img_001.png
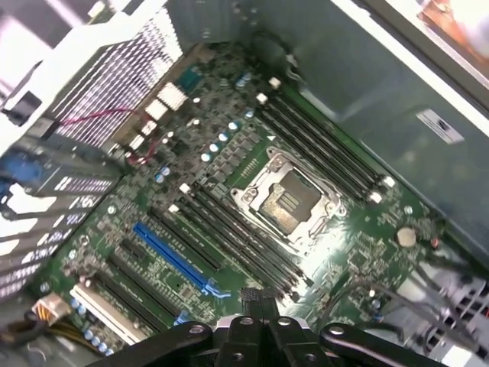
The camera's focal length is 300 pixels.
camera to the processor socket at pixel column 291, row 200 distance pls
304 mm or so.
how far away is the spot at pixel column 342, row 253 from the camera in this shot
305 mm or so.
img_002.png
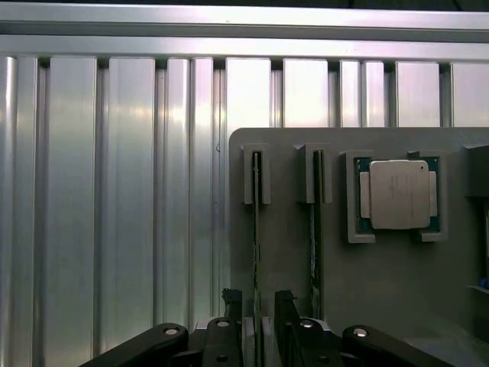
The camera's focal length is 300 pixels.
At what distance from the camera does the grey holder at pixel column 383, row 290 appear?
Roughly 197 mm from the viewpoint.
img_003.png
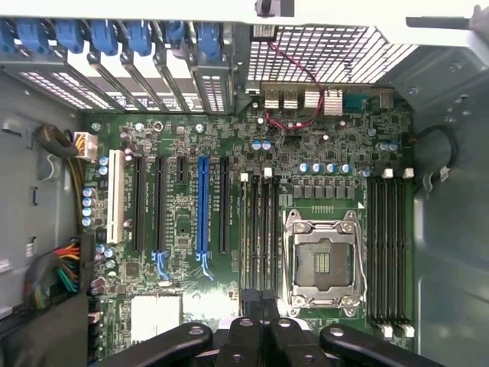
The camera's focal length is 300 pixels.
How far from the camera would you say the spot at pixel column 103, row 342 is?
Its depth is about 285 mm.
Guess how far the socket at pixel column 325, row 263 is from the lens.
It's roughly 291 mm from the lens.
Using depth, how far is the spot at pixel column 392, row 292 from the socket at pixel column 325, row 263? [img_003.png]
About 72 mm.
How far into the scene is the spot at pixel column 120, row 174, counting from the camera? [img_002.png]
The spot at pixel column 120, row 174 sits about 203 mm away.
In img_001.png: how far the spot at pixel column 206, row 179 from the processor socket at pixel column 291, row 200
It's about 88 mm.
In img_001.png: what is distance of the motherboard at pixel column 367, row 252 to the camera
About 306 mm.
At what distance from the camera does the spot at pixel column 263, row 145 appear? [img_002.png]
Maybe 176 mm.
